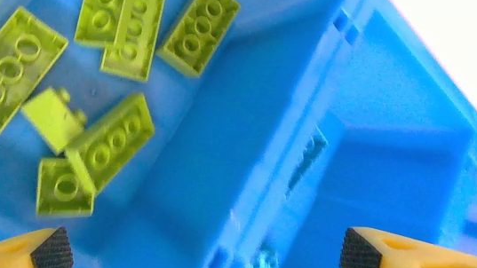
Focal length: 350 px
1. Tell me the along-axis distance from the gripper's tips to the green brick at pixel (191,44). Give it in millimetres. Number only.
169
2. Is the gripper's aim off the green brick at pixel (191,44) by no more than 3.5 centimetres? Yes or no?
yes
